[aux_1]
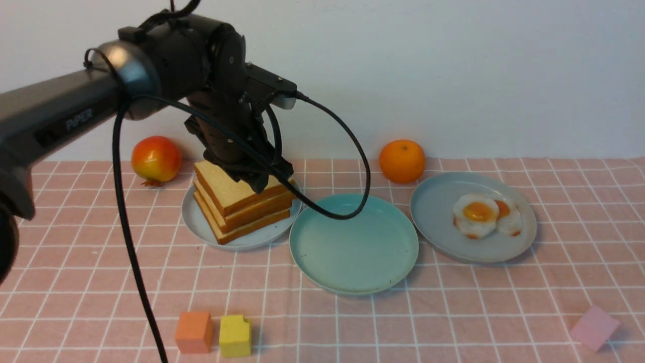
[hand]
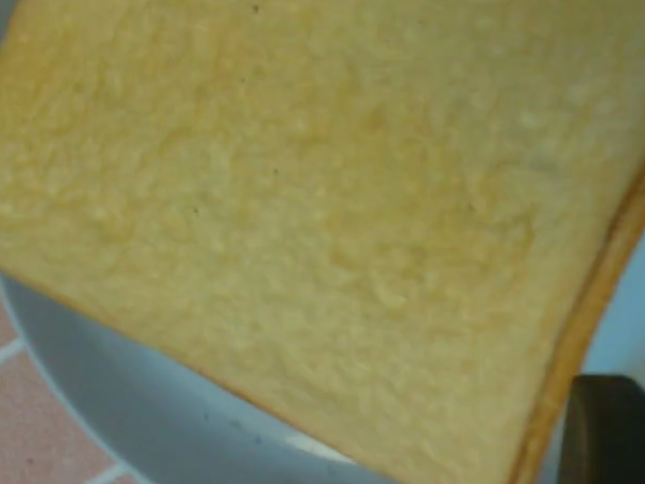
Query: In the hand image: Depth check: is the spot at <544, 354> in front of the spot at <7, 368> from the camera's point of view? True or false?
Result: True
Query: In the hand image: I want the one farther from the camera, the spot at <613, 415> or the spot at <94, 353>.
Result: The spot at <94, 353>
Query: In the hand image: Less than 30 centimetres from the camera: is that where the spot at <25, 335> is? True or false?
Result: True
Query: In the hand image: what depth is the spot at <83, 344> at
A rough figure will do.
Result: 25 centimetres
